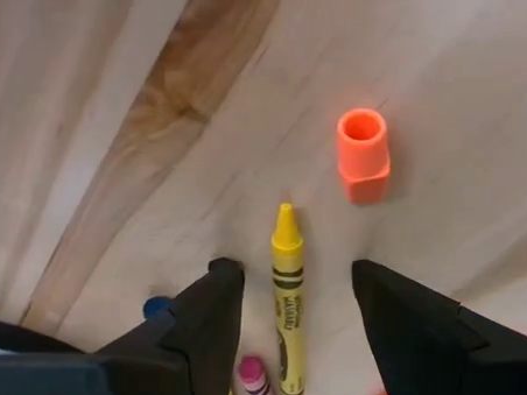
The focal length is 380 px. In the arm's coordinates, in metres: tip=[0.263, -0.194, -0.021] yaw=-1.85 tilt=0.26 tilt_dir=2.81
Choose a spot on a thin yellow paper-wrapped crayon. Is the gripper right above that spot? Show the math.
Thin yellow paper-wrapped crayon: pixel (288, 304)
Where the gripper would land: (306, 278)
Gap right in the image: about -0.006 m
Gap up in the image: about 0.002 m
Image right, in the arm's axes = (cos(yaw), sin(yaw)) = (cos(-1.85), sin(-1.85)) = (-0.276, -0.961)
Image up, in the arm's axes = (-sin(yaw), cos(yaw)) = (0.961, -0.276)
Move = gap right * image right + gap up * image up = -0.006 * (-0.276, -0.961) + 0.002 * (0.961, -0.276) = (0.004, 0.005) m
New position = tip + move = (0.263, -0.194) + (0.004, 0.005) = (0.267, -0.189) m
Length of the move = sqrt(0.004^2 + 0.005^2) = 0.006 m
Lined up (within 0.02 m)? 0.006 < 0.02, so yes
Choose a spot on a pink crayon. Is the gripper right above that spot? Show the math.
Pink crayon: pixel (254, 385)
Where the gripper would land: (306, 278)
Gap right in the image: about -0.015 m
Gap up in the image: about -0.038 m
Image right, in the arm's axes = (cos(yaw), sin(yaw)) = (cos(-1.85), sin(-1.85)) = (-0.276, -0.961)
Image up, in the arm's axes = (-sin(yaw), cos(yaw)) = (0.961, -0.276)
Move = gap right * image right + gap up * image up = -0.015 * (-0.276, -0.961) + (-0.038) * (0.961, -0.276) = (-0.032, 0.025) m
New position = tip + move = (0.263, -0.194) + (-0.032, 0.025) = (0.231, -0.169) m
Length of the move = sqrt((-0.032)^2 + 0.025^2) = 0.041 m
Lined up (within 0.02 m)? 0.041 >= 0.02, so no
